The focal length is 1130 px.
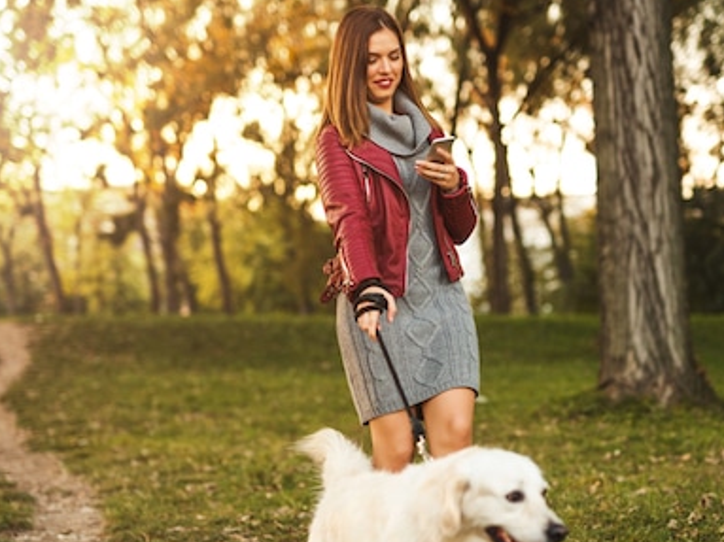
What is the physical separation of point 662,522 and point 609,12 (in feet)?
22.6

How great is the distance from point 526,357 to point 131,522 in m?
14.8

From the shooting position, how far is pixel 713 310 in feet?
135

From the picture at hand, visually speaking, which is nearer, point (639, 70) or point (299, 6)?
point (639, 70)

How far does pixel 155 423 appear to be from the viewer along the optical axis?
51.3ft

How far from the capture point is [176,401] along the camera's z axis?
1738cm

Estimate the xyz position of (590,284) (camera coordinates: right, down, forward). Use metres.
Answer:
(8.19, 0.47, 40.43)

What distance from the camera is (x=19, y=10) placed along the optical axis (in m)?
26.4

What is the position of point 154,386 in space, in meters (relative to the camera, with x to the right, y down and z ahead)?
(-3.48, 1.93, 19.00)

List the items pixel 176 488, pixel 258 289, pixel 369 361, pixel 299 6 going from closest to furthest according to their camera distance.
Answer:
pixel 369 361 < pixel 176 488 < pixel 299 6 < pixel 258 289

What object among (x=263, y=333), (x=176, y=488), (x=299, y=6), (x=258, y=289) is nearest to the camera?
(x=176, y=488)

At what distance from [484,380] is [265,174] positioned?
23.8m

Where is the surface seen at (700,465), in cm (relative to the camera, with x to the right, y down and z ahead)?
(308, 177, 1023)

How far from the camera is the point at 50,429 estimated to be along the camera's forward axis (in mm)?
15064

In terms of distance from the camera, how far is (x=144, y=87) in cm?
3711

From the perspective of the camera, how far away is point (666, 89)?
42.0 ft

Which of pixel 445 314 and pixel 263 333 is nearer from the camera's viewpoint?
pixel 445 314

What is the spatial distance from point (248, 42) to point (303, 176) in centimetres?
748

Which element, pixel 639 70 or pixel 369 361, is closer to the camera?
pixel 369 361

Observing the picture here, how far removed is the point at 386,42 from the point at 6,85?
75.9 ft

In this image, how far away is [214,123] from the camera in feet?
134

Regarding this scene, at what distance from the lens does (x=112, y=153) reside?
4080cm

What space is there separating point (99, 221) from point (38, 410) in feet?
157
